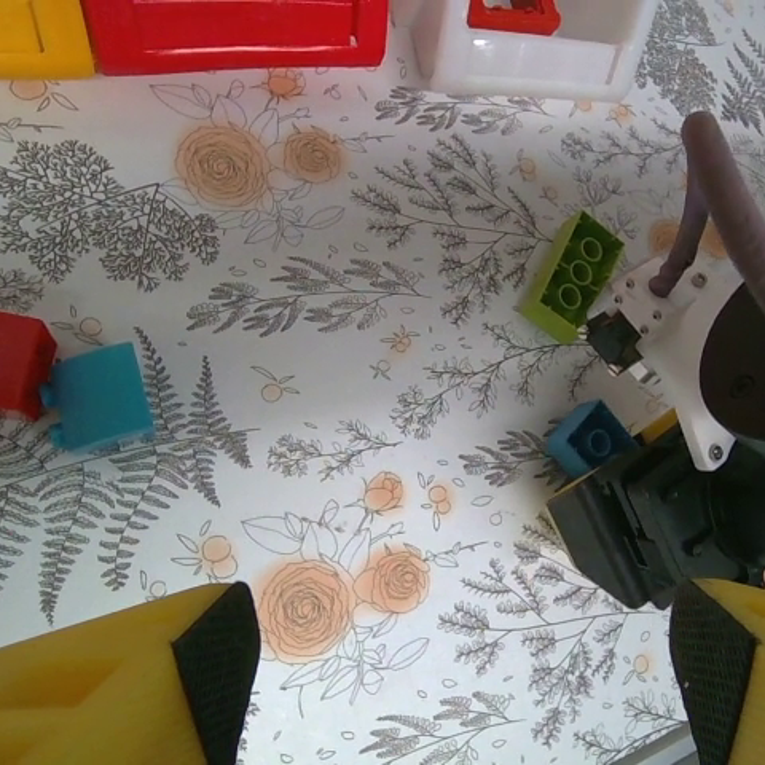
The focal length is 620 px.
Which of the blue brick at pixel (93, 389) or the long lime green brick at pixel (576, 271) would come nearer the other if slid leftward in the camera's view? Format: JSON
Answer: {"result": "the long lime green brick"}
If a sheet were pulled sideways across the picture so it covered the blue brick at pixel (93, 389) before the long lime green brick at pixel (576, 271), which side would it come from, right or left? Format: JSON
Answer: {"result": "left"}
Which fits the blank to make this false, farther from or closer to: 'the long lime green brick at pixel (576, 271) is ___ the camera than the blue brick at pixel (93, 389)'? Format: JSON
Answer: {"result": "closer to"}
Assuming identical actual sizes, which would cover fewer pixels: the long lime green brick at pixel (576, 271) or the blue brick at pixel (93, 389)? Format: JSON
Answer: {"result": "the long lime green brick"}
